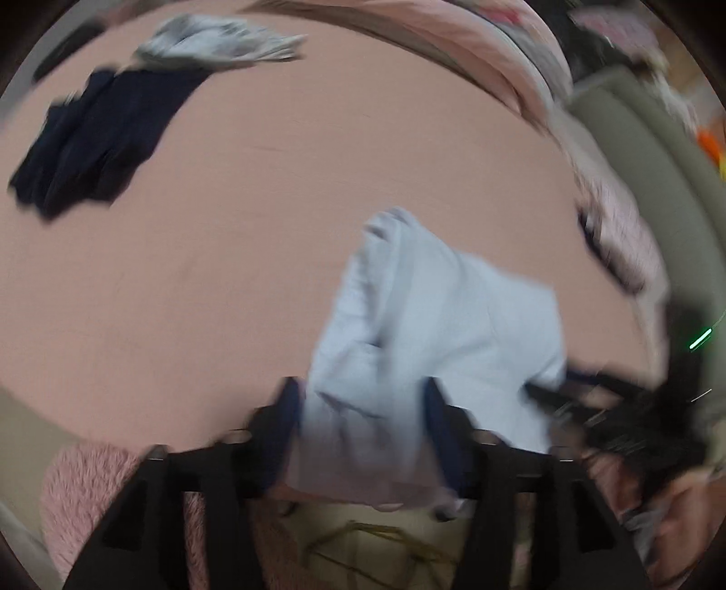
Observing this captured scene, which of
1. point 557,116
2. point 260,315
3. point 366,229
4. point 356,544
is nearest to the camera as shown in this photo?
point 260,315

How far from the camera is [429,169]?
0.281 meters

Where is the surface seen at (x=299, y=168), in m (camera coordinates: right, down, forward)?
(-0.052, -0.124, 0.220)

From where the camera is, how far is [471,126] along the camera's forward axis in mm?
375

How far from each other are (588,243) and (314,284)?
21.05 inches

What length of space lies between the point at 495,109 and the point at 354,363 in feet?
2.237

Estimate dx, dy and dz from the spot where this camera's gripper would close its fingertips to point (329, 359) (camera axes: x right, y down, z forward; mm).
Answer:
(-18, -4, 36)

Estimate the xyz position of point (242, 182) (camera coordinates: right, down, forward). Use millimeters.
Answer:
(-95, -104, 197)

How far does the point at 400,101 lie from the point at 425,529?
92.4 cm

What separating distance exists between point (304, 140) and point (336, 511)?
27.29 inches

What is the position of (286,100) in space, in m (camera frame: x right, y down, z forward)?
(-0.084, -0.245, 0.251)

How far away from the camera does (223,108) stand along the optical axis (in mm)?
218

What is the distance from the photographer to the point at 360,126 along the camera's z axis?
0.270 metres

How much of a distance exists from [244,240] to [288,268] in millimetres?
39

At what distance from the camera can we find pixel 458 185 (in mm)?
289

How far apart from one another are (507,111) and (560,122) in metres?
0.433

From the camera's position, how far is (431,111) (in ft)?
1.132

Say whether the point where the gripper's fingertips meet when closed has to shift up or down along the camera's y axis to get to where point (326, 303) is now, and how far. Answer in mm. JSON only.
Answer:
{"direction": "up", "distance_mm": 39}

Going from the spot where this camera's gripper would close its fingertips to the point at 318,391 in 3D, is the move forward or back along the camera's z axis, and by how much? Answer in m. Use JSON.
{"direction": "forward", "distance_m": 0.028}

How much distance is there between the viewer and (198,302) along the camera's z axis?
6.22 inches

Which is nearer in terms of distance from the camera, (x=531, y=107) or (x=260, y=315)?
(x=260, y=315)

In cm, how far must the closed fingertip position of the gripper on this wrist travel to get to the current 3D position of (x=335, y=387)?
3.2

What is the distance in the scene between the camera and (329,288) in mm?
192

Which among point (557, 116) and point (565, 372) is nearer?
point (565, 372)

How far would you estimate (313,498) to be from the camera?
140 millimetres

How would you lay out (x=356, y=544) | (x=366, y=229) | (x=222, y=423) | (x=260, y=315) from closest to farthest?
(x=222, y=423), (x=260, y=315), (x=366, y=229), (x=356, y=544)

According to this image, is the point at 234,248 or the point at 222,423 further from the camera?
the point at 234,248
